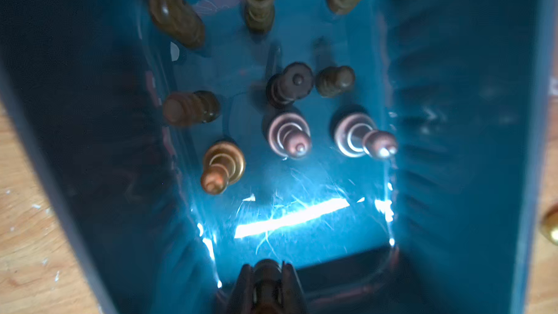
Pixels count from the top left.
What is the fingertip distance to the small gold pawn @ 224,163? Round it.
Answer:
~5 cm.
